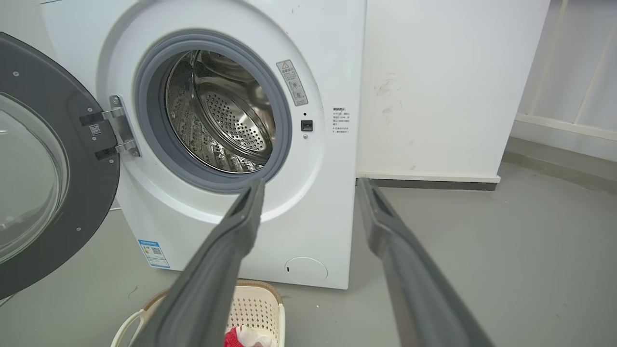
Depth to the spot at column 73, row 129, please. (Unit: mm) 438mm.
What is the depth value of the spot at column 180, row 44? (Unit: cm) 42.7cm.
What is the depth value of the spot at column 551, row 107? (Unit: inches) 46.5in.
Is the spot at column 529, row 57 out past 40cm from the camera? Yes.
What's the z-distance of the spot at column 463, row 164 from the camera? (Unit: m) 1.020m.
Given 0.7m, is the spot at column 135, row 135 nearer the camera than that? Yes.
